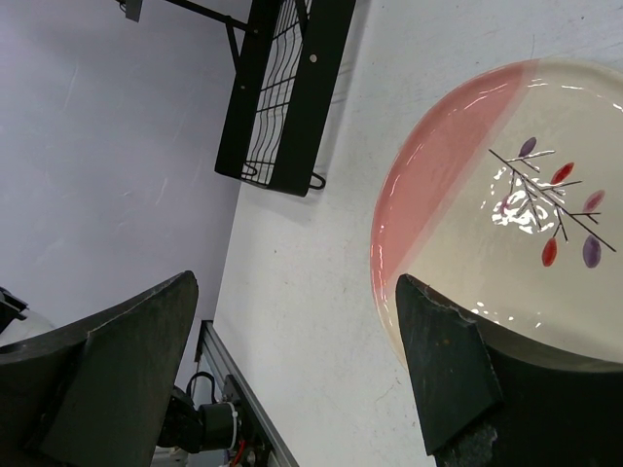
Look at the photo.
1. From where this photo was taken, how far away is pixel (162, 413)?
roughly 0.115 m
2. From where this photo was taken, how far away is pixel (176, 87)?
roughly 0.749 m
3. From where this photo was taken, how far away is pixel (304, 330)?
roughly 0.456 m
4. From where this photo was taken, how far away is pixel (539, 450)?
roughly 0.061 m
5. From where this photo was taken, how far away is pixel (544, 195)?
roughly 0.202 m
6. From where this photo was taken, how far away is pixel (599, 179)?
roughly 0.179 m
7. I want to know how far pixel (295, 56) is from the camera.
roughly 0.563 m
